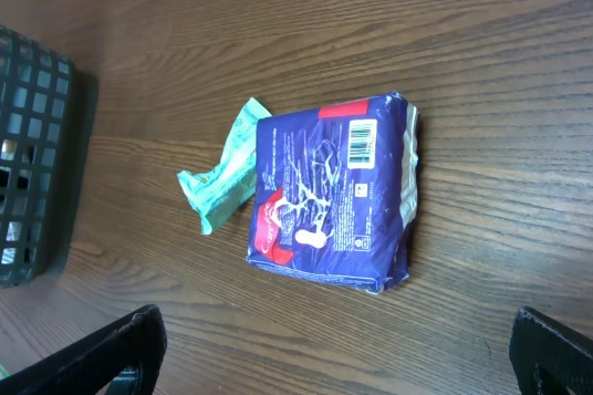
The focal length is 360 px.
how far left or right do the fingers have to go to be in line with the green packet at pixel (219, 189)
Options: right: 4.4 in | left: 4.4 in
left: 4.4 in
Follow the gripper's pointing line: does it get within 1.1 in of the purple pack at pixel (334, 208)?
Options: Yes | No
No
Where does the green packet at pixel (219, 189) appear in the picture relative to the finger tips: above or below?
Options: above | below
above
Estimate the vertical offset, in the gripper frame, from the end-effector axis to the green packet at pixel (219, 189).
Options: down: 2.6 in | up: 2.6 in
down: 2.6 in
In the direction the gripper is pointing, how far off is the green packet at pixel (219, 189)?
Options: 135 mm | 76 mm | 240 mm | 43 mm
240 mm
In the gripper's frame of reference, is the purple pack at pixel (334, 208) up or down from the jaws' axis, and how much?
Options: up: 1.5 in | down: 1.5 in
down: 1.5 in
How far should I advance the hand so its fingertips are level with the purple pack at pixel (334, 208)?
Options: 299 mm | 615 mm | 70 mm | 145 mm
145 mm
